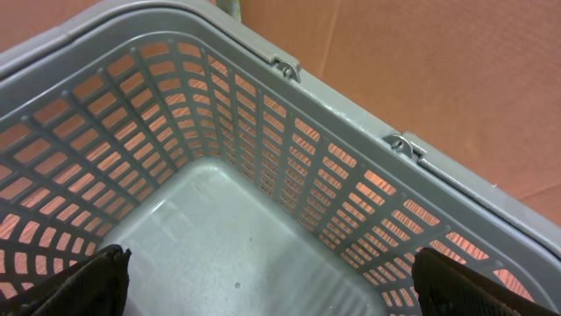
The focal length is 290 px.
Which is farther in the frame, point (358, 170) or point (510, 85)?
point (510, 85)

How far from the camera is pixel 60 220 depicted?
0.986 feet

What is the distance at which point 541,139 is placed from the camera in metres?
0.304

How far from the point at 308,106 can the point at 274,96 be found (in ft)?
0.124

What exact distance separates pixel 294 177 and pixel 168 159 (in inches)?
7.23

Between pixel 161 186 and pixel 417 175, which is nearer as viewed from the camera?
pixel 417 175

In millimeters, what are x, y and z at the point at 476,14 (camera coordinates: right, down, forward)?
(193, -138, 273)

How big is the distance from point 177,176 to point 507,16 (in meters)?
0.429

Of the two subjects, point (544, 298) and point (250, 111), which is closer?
point (544, 298)

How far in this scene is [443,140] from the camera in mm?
391

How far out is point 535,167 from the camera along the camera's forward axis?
328 millimetres

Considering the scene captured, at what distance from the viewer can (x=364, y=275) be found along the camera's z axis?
36.1 cm

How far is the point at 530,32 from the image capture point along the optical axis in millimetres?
254

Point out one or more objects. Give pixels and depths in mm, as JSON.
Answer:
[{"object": "grey basket", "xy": [351, 175], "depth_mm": 243}]

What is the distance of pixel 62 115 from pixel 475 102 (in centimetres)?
42.7

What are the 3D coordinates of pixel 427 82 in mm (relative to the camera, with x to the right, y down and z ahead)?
(189, -93, 357)

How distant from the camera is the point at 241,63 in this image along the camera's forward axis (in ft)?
0.797

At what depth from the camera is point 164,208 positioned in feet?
1.352
